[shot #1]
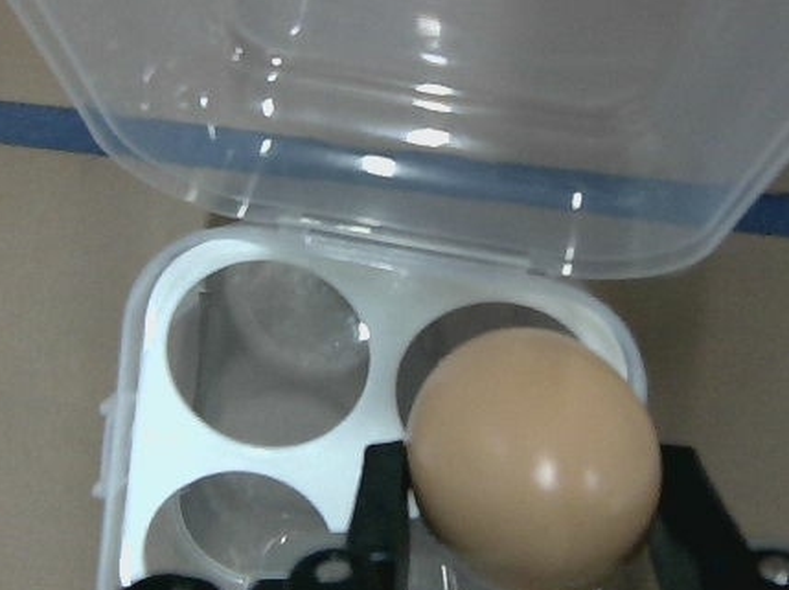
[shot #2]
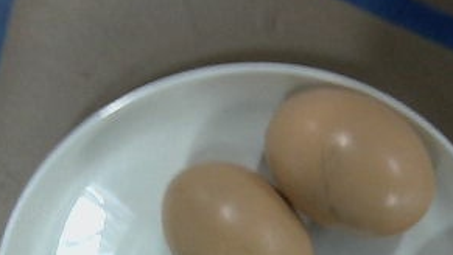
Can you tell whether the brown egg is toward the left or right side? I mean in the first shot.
Right
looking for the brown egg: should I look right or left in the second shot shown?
Right
